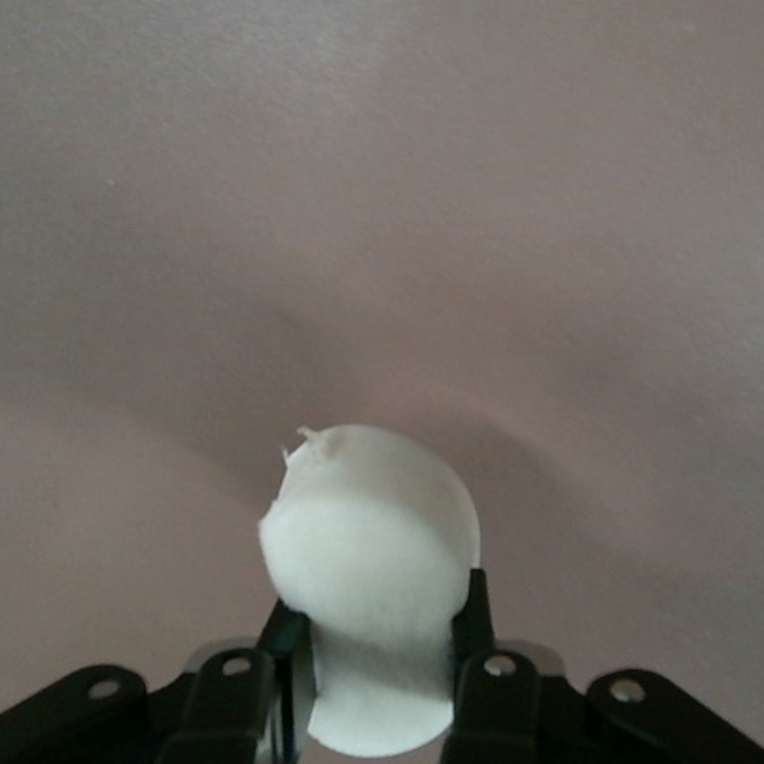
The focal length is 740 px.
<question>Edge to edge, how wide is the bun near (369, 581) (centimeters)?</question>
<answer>3.6 cm</answer>
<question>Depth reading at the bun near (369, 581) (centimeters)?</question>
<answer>13.3 cm</answer>
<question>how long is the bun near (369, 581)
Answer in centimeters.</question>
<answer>6.4 cm</answer>
